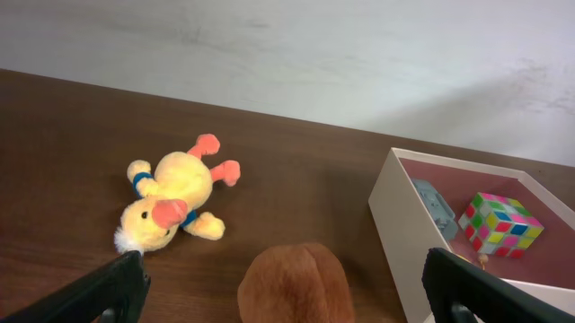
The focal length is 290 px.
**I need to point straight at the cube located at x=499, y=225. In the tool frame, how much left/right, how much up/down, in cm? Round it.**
Shift 25 cm right and 15 cm down.

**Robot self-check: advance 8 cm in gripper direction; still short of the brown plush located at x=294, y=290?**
no

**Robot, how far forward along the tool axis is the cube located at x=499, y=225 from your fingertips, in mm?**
204 mm forward.

